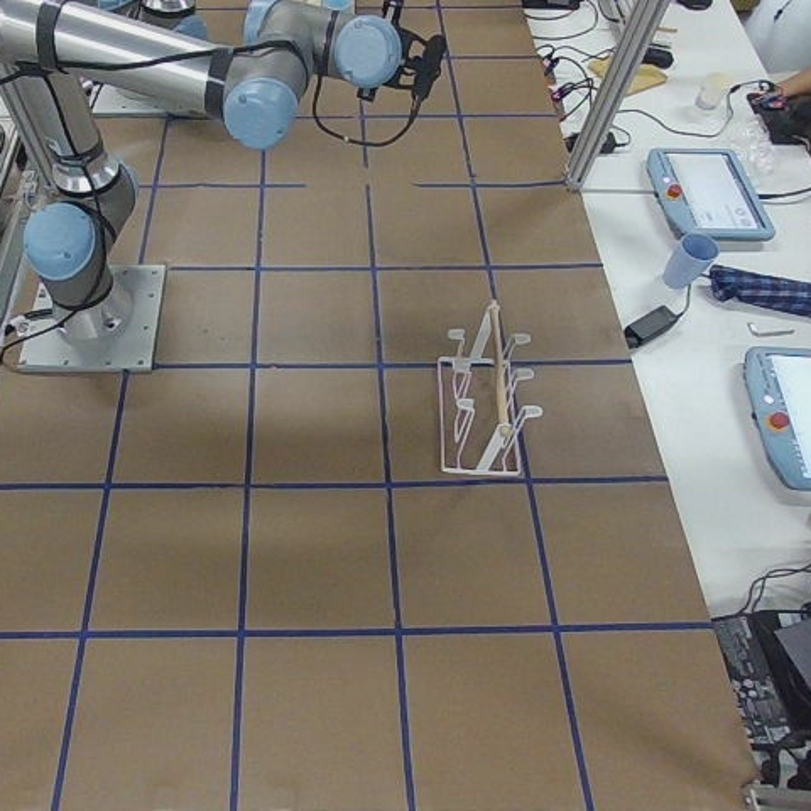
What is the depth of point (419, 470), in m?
1.071
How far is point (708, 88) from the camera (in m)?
1.615
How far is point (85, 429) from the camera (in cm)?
111.8
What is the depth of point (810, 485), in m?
1.116
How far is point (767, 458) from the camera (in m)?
1.140
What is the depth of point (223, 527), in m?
1.026
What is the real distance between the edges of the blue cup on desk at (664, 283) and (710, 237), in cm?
12.7
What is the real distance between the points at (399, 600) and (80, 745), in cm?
49.9
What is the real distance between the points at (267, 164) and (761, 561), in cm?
126.0
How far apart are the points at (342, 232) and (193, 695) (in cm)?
93.6
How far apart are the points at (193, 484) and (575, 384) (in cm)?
71.4
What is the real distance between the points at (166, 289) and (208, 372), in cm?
21.9
